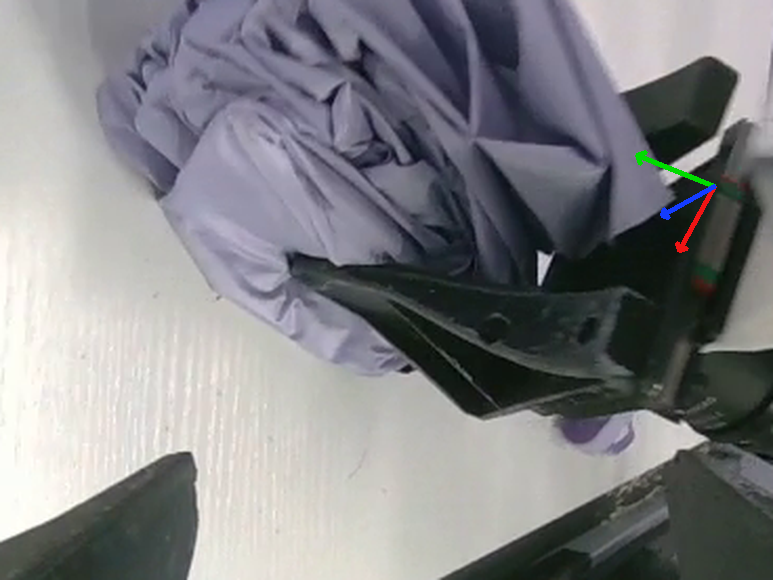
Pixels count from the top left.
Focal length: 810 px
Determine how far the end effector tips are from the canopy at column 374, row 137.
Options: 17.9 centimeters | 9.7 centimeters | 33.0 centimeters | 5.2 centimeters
9.7 centimeters
